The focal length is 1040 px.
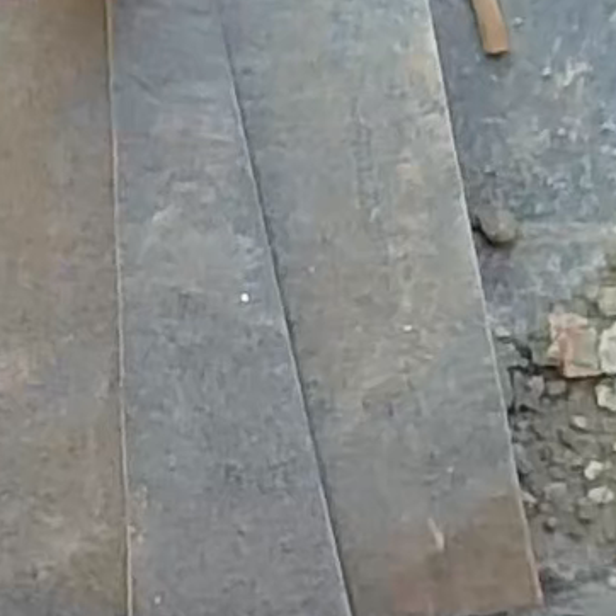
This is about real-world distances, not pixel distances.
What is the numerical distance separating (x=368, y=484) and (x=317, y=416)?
3.6 centimetres

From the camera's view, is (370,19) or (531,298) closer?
(370,19)

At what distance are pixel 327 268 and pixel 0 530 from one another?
18.0 centimetres

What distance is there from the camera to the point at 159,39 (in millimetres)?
417

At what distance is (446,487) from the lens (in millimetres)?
453

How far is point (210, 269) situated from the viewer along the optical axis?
428 millimetres

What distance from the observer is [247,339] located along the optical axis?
43.2 centimetres

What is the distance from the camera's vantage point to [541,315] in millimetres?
533

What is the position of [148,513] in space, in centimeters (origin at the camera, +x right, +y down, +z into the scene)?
(-6.7, 8.5, 43.7)

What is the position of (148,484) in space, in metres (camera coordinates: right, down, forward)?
(-0.067, 0.073, 0.436)

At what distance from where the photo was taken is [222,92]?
424 mm

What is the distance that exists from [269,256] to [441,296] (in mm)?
74

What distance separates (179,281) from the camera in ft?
1.401

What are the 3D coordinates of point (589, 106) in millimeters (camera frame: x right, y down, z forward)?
(138, -101, 524)

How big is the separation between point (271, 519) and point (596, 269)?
0.686ft

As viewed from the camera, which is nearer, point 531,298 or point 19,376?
point 19,376

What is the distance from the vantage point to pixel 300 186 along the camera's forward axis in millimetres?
436

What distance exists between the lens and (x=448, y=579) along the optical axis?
46.0 centimetres

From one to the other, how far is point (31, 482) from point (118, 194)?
12.9 centimetres

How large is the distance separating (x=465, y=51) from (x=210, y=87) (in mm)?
152
